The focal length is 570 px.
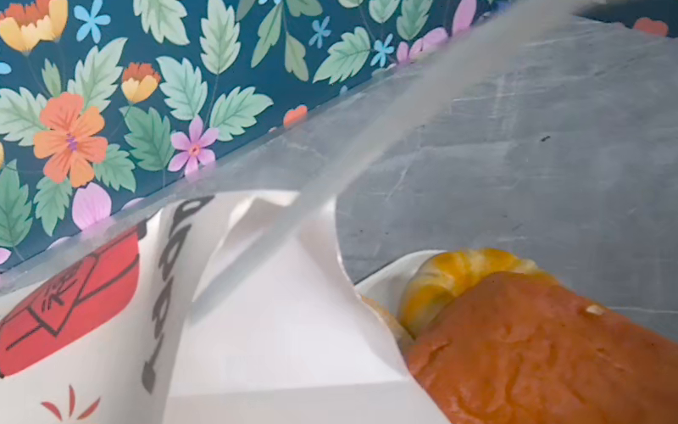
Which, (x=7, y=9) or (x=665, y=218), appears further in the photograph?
(x=665, y=218)

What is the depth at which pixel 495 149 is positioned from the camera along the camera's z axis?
58.7cm

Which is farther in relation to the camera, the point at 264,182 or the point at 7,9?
the point at 264,182

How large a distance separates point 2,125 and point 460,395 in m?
0.39

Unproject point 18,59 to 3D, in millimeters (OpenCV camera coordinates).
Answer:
(-255, -121, 426)

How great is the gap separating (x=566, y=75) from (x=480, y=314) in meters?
0.42

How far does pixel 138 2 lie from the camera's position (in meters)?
0.49

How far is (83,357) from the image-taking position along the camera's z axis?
124 millimetres

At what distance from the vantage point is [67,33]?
1.472 ft

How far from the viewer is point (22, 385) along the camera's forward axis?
123 millimetres

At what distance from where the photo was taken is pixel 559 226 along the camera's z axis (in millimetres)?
508

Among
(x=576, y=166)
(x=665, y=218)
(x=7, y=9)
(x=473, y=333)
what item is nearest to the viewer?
(x=473, y=333)

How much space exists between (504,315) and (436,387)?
0.04 metres

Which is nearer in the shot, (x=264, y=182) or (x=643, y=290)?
(x=643, y=290)

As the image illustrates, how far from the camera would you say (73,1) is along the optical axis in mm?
445

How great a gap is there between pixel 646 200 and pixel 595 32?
268 mm

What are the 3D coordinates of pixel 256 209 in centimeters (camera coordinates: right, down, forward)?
(-2.1, -0.1, 14.5)

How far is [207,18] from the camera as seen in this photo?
1.783 ft

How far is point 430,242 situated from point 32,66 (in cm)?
34.6

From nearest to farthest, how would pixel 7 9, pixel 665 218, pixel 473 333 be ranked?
pixel 473 333
pixel 7 9
pixel 665 218

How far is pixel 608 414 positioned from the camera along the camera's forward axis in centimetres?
29.2

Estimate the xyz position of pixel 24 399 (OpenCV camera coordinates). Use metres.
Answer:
(-0.074, 0.042, 0.119)

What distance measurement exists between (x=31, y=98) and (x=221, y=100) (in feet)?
0.65
